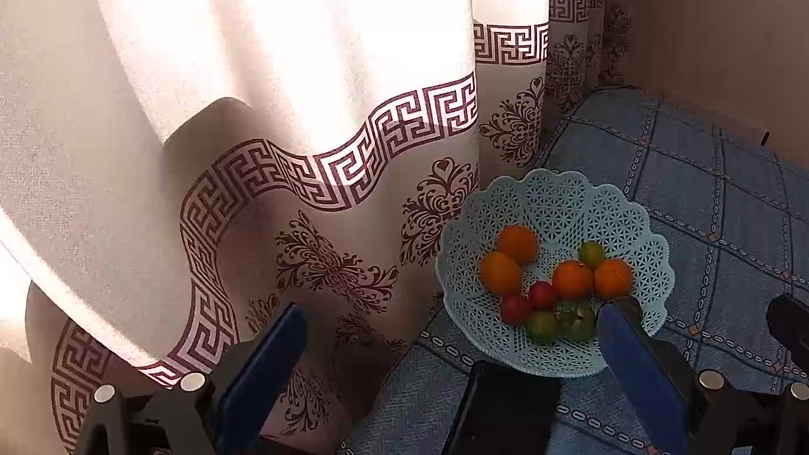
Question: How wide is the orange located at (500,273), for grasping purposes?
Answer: Maybe 4.5cm.

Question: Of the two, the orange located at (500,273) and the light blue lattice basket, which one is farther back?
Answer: the light blue lattice basket

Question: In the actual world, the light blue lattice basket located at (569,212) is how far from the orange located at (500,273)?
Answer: That's roughly 11.3cm.

